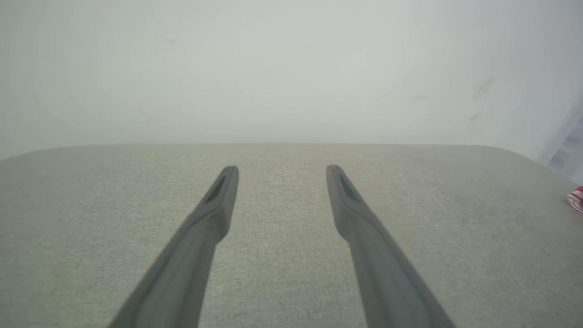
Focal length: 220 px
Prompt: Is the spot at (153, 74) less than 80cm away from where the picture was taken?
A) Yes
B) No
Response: A

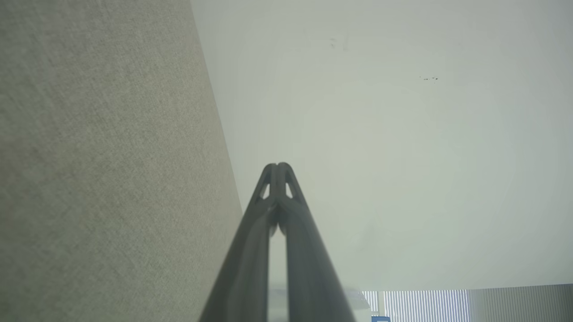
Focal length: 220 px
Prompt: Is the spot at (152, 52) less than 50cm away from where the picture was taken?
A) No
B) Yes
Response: B

